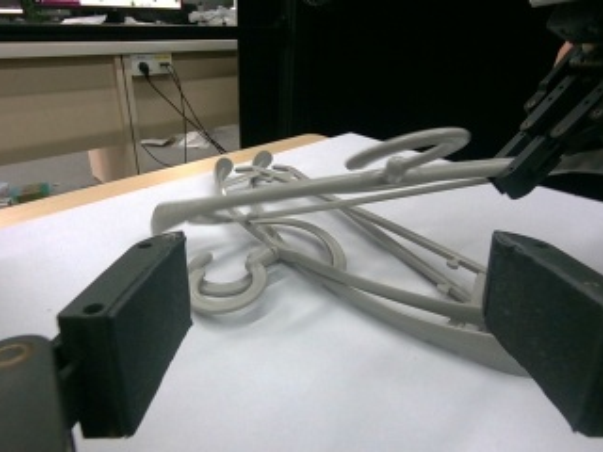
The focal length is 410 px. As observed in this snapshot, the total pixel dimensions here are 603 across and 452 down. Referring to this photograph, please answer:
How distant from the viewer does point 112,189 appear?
538mm

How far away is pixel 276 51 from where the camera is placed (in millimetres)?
1499

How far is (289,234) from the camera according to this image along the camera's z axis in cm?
41.6

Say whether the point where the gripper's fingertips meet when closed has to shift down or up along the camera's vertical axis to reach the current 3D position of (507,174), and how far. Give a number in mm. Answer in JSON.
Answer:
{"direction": "up", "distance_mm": 42}

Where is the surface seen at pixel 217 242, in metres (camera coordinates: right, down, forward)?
(-0.082, 0.016, 0.400)

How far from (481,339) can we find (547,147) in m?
0.135

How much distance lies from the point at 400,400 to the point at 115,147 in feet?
6.112

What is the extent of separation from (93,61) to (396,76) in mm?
1130

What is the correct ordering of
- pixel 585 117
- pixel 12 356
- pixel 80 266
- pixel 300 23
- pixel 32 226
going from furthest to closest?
pixel 300 23 > pixel 32 226 > pixel 80 266 > pixel 585 117 > pixel 12 356

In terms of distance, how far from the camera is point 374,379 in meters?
0.260

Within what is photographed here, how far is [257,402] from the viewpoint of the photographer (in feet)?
0.792

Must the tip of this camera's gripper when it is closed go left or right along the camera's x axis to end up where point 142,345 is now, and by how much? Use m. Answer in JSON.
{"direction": "left", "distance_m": 0.040}

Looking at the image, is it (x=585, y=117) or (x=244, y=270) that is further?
(x=244, y=270)

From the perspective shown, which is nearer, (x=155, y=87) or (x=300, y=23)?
(x=300, y=23)

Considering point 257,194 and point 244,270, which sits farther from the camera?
point 244,270

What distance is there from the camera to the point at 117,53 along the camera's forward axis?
1.526 metres

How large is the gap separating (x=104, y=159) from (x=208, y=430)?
80.57 inches

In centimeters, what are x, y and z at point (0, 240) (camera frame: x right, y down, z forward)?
(-28.4, 1.3, 38.6)

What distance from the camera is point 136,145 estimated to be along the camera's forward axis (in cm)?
176.5

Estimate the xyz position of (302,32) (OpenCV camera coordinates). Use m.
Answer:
(0.003, -0.666, 1.406)

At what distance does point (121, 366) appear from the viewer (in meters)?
0.069

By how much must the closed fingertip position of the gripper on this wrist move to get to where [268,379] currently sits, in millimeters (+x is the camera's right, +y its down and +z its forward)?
(-31, 89, 143)

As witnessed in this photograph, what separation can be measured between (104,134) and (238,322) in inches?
64.48

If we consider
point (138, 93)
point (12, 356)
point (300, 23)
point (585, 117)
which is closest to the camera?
point (12, 356)

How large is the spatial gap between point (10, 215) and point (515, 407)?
53.1cm

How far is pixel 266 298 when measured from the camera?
327 millimetres

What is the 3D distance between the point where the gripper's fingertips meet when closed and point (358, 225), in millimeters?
325
